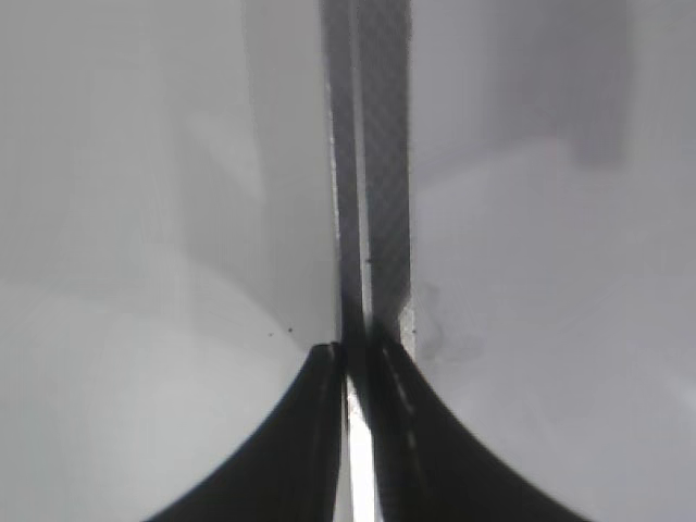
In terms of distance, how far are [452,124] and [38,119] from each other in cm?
8.3

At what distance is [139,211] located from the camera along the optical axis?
11.3cm

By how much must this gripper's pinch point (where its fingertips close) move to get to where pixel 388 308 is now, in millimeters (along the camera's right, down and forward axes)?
(6, -21, -2)

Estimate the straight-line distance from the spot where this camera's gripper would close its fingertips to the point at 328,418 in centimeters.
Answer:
3.4

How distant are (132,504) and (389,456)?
0.264 feet

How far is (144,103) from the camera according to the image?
107 millimetres

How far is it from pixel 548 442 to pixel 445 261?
0.176 ft

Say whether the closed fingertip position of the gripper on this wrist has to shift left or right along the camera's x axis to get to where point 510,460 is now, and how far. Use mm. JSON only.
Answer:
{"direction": "right", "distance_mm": 37}

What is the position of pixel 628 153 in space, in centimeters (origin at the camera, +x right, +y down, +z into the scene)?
(5.8, -1.8, 11.1)

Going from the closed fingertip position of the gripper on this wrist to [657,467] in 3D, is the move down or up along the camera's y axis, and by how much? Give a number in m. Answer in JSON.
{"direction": "down", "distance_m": 0.020}

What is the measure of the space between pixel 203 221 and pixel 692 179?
0.339 ft

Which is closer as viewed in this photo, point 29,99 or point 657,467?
point 29,99

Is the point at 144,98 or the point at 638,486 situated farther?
the point at 638,486

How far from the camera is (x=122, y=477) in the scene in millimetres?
132

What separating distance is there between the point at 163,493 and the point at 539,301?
0.102 m

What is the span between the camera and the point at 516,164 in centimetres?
11.2

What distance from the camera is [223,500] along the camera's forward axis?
0.064 m

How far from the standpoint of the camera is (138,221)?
0.114 metres

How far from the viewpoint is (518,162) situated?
0.112m

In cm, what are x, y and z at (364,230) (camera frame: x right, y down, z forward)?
(0.4, -0.3, 11.4)

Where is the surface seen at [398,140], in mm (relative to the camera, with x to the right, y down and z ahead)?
(10, -21, 110)

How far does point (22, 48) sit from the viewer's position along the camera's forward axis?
0.104 m

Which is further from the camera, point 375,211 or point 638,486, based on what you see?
point 638,486

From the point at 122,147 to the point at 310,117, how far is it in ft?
0.127

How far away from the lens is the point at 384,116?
108 mm
